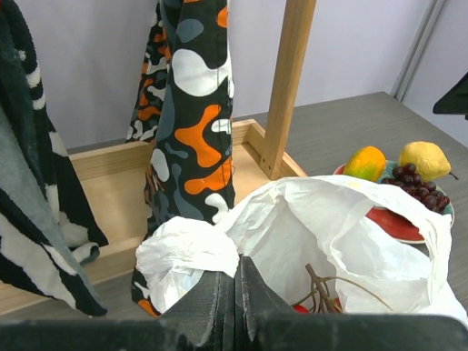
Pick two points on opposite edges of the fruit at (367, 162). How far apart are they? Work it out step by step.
True size ≈ 6.2 cm
Edge pixels: (350, 158), (384, 166)
Apparent size = sqrt((384 - 350)^2 + (166 - 158)^2) = 35 px
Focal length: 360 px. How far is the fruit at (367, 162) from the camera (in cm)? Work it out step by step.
Depth = focal length * true size / apparent size = 360 * 6.2 / 35 = 63.8 cm
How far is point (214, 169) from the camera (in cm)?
28.8
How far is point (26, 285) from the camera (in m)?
0.391
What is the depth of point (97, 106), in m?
0.663
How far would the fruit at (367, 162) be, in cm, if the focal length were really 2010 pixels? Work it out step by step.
Depth = focal length * true size / apparent size = 2010 * 6.2 / 35 = 356.1 cm
